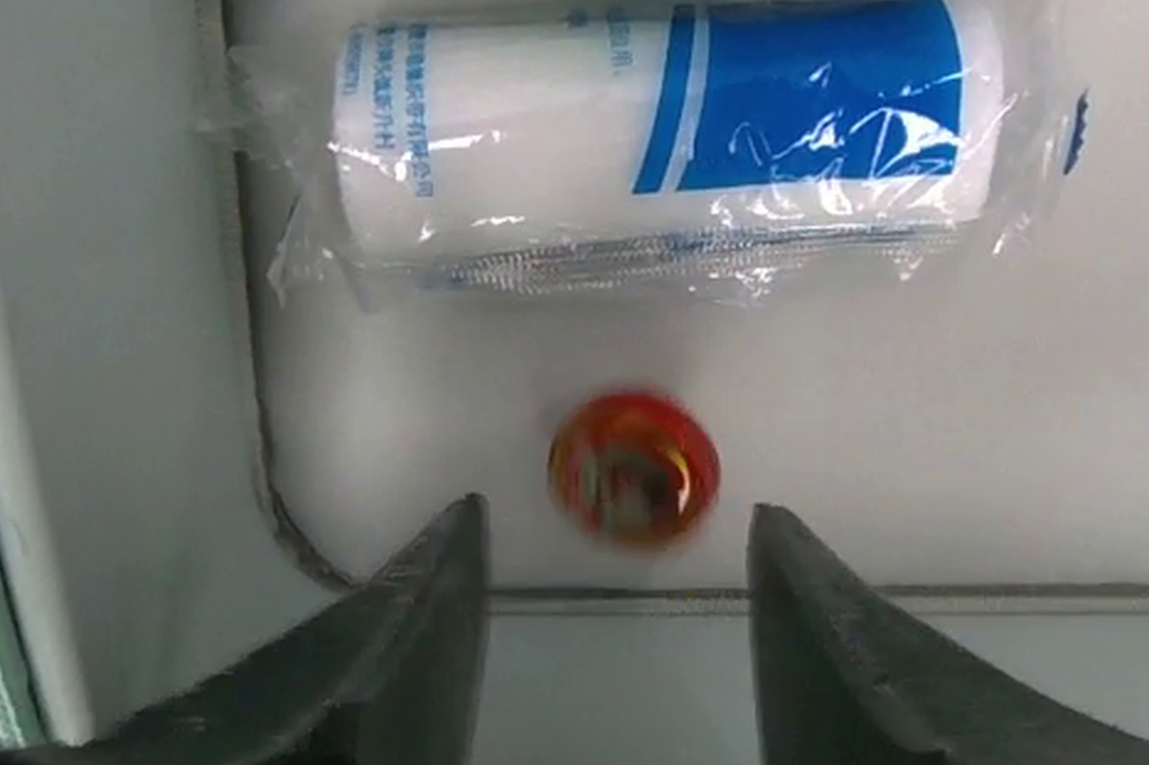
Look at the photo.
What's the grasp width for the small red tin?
0.029 metres
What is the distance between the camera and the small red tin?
0.176 metres
